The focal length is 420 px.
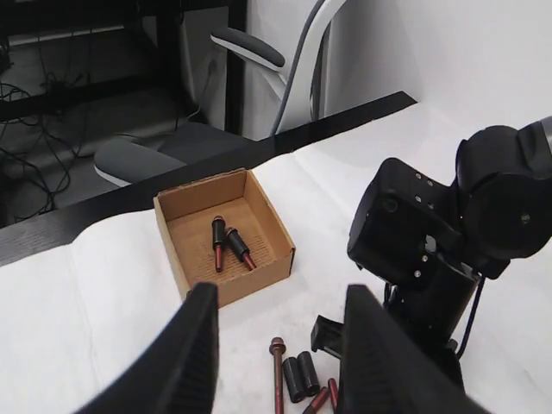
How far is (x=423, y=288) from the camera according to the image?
27.8cm

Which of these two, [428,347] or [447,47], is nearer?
[428,347]

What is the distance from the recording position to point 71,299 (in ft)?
1.43

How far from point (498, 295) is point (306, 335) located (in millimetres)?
222

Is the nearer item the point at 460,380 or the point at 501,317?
the point at 460,380

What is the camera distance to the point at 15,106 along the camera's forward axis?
1.71 metres

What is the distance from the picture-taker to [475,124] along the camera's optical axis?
2.123ft

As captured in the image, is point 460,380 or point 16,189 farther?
point 16,189

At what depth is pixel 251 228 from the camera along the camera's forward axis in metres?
0.51

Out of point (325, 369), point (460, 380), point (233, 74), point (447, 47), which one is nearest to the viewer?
point (460, 380)

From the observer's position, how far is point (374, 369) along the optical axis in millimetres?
87

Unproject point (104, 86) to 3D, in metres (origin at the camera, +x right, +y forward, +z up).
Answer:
(-0.758, 1.894, 0.451)

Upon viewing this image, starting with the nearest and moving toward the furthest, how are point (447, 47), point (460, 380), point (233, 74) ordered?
point (460, 380), point (447, 47), point (233, 74)

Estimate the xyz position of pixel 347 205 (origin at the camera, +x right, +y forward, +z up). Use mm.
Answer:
(92, 555, -22)

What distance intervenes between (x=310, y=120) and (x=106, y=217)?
368 millimetres

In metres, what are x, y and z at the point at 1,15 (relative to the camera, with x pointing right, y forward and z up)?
(-0.731, 1.139, 0.461)

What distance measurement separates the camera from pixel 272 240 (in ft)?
1.61

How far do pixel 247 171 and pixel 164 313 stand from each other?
0.653 feet

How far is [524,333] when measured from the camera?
1.453ft

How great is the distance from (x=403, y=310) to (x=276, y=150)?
38.5 cm

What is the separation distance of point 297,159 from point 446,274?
0.37 m

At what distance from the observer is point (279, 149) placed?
25.31 inches

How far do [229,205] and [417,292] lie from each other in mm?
304
